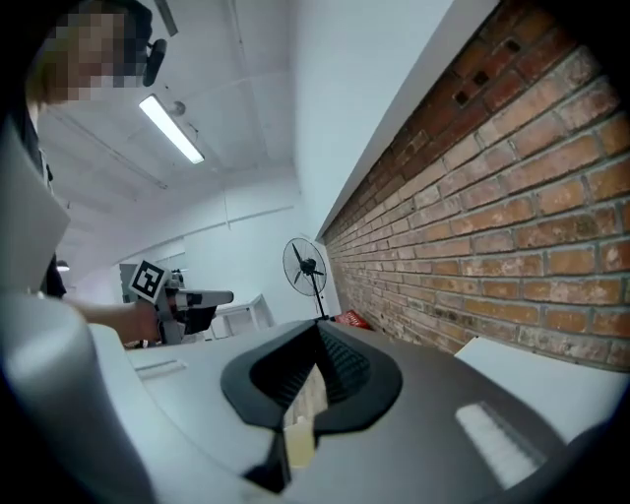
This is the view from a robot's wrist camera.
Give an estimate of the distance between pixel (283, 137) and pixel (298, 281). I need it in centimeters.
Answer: 229.4 cm
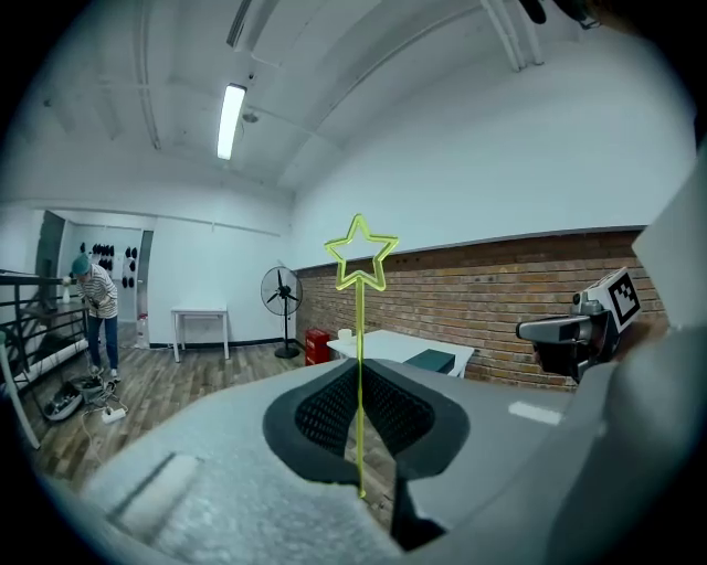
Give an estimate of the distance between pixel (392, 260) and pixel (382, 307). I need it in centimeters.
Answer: 43.4 cm
